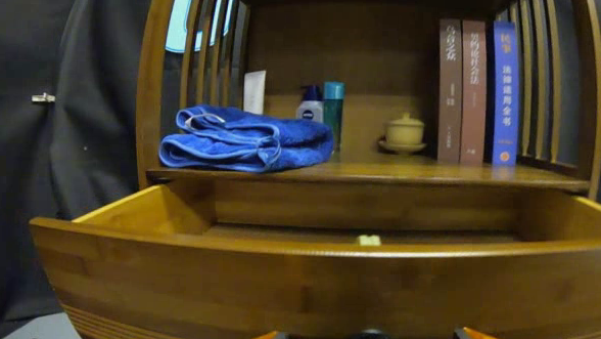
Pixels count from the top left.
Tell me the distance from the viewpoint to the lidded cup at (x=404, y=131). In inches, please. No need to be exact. Depth: 22 inches.
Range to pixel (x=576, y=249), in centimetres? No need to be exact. Estimated at 13 centimetres.
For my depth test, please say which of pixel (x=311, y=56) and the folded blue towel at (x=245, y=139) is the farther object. I think pixel (x=311, y=56).
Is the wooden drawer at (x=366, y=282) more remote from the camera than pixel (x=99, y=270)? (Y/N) N
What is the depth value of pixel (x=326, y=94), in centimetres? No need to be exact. 58 centimetres or so.
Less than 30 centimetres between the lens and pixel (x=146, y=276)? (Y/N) Y
